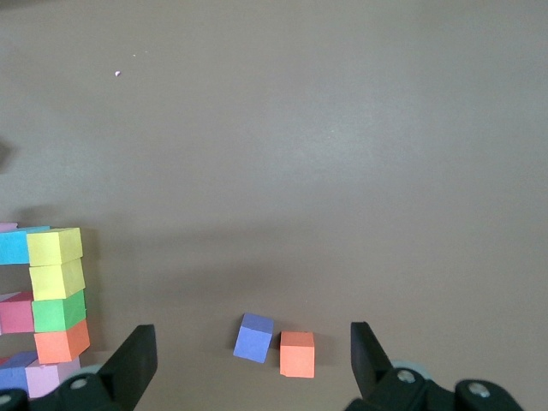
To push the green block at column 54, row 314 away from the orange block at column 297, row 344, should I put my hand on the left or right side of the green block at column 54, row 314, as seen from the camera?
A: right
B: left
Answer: A: right
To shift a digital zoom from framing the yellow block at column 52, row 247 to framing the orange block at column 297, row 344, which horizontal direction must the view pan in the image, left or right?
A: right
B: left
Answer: A: right
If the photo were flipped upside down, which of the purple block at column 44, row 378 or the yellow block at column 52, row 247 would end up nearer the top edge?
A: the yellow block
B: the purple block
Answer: B: the purple block
